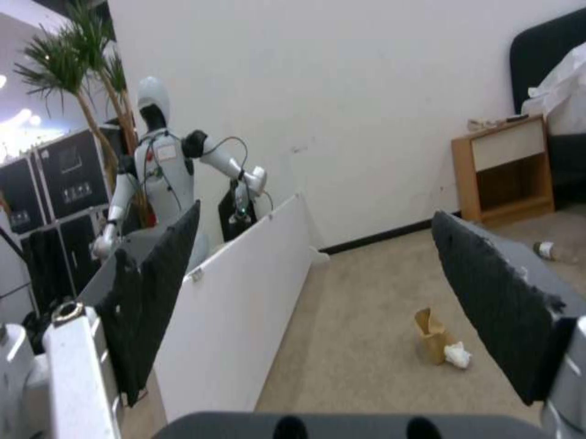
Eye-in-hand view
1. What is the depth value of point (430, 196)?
About 2.07 meters.
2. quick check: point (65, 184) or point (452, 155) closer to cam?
Looks like point (452, 155).
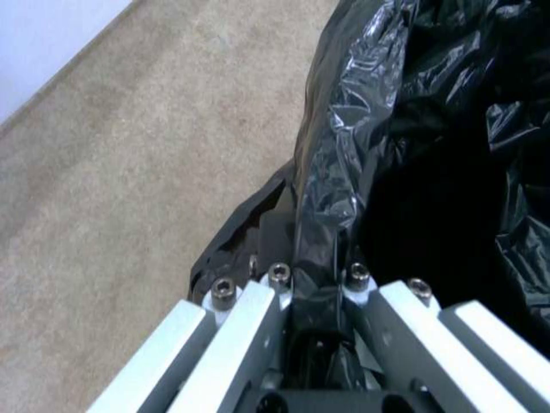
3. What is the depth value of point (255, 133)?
About 0.59 meters.
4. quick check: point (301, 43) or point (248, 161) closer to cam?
Looks like point (248, 161).
